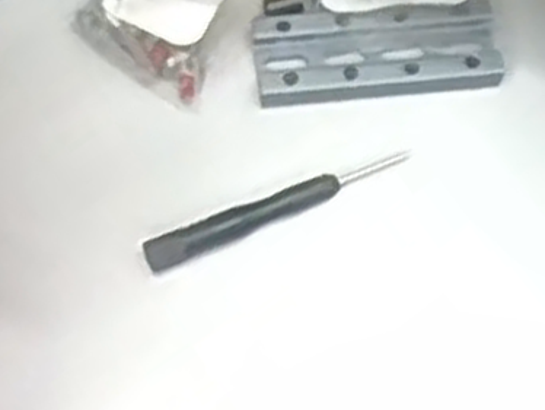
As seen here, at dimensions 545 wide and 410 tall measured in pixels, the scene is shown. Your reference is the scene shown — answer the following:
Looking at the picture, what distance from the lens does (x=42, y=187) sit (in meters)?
0.287

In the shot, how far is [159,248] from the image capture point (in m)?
0.279

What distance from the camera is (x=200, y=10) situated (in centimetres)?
28.4

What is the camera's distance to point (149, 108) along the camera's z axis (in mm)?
299

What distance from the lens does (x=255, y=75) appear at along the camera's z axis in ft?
0.989

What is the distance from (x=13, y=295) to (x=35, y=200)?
2.6 cm

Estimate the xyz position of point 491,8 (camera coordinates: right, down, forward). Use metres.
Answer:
(0.060, -0.054, 0.316)

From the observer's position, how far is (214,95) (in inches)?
11.81

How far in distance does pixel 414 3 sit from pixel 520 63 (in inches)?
1.29

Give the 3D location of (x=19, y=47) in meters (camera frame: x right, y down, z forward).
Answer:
(-0.069, -0.043, 0.302)

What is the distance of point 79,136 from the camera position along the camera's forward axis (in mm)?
294

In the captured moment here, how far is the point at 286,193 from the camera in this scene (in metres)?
0.286

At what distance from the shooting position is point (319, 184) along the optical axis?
288mm

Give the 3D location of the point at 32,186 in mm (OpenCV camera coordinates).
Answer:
(-62, -5, 287)

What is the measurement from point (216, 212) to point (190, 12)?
0.051 metres
